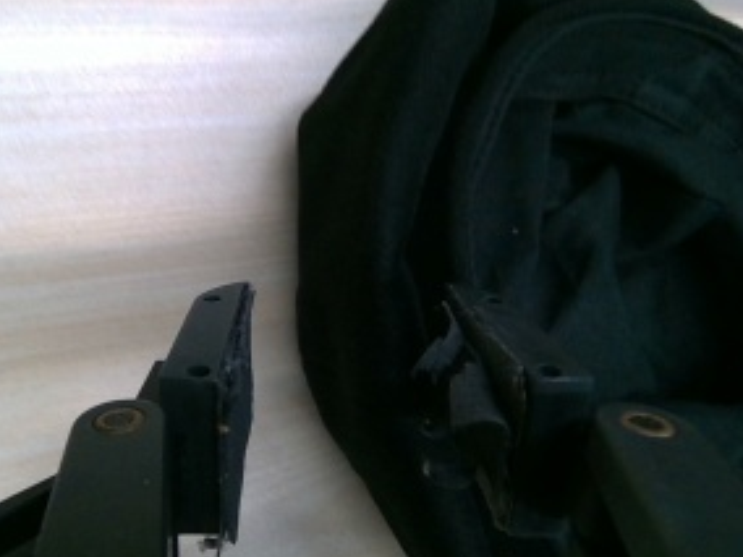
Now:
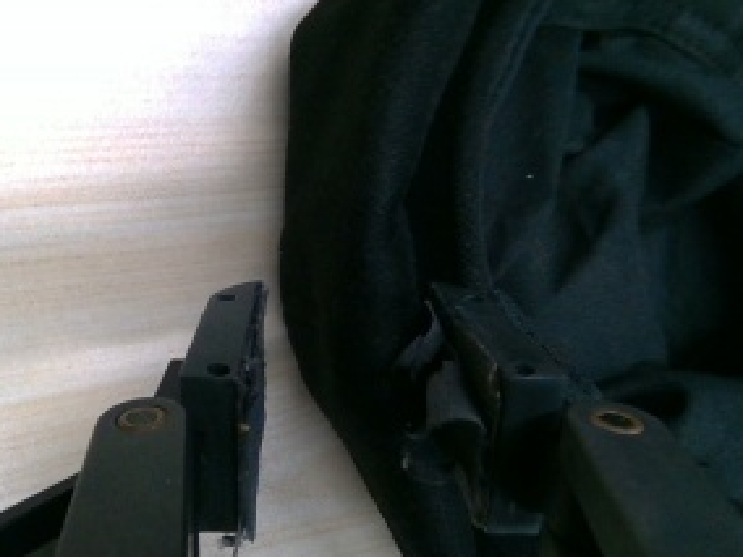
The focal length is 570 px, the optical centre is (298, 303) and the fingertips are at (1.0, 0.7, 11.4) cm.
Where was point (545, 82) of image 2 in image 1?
[523, 149]
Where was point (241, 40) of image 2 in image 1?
[253, 129]
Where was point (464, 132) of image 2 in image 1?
[453, 194]
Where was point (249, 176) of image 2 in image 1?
[265, 244]
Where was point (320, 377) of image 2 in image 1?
[341, 417]
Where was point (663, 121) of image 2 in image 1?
[630, 179]
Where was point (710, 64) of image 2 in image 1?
[675, 124]
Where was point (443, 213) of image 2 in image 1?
[436, 266]
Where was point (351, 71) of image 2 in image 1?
[348, 152]
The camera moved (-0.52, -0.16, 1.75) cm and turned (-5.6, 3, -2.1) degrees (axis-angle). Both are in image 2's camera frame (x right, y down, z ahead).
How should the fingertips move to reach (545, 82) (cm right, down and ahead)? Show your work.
Match in image 1: (523, 149)
Lens distortion: small
Corrected for the turn = (523, 149) rotated by (5.6, -3, 2.1) degrees = (502, 99)
Shift in x = 502 − 545 = -43 px
Pixels from centre = 502 − 298 = 204 px
Depth = (focal length × move right − pixels from centre × move ahead) ÷ shift = (570 × (-0.52) − 204 × 1.75) ÷ (-43) = (-296.4 − 357) ÷ (-43) = -653.4 ÷ (-43) = 15.2 cm
Right of the camera = (x − centre x) × depth ÷ focal length = (545 − 298) × 15.2 ÷ 570 = 6.6 cm
Down from the camera = (y − centre y) × depth ÷ focal length = (82 − 303) × 15.2 ÷ 570 = -5.9 cm
Offset = (right, down, depth) − fingertips = (6.6, -5.9, 15.2) − (1.0, 0.7, 11.4) = (5.6, -6.6, 3.8) cm
Would closing now pinch that exact spot? no
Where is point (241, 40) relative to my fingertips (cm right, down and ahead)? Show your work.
Match in image 1: (253, 129)
Lens distortion: small
Corrected for the turn = (253, 129) rotated by (5.6, -3, 2.1) degrees = (228, 63)
Shift in y = 63 − 40 = 23 px
Pixels from centre = 63 − 303 = -240 px
Depth = (focal length × move down − pixels from centre × move ahead) ÷ shift = (570 × (-0.16) − (-240) × 1.75) ÷ 23 = (-91.2 − (-420)) ÷ 23 = 328.8 ÷ 23 = 14.3 cm
Right of the camera = (x − centre x) × depth ÷ focal length = (241 − 298) × 14.3 ÷ 570 = -1.4 cm
Down from the camera = (y − centre y) × depth ÷ focal length = (40 − 303) × 14.3 ÷ 570 = -6.6 cm
Offset = (right, down, depth) − fingertips = (-1.4, -6.6, 14.3) − (1.0, 0.7, 11.4) = (-2.4, -7.3, 2.9) cm
Would closing now pinch that exact spot? no
